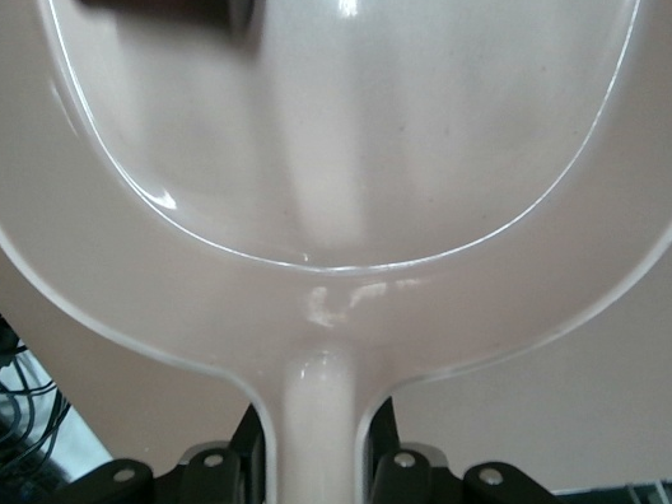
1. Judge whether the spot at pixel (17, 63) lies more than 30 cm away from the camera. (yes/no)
No
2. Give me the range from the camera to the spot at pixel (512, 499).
10.0 cm
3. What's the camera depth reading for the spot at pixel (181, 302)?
16.4 cm
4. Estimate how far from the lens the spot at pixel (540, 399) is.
44.0 cm
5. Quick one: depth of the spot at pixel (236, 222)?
19.7 cm
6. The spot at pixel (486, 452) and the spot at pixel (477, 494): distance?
42.2 cm
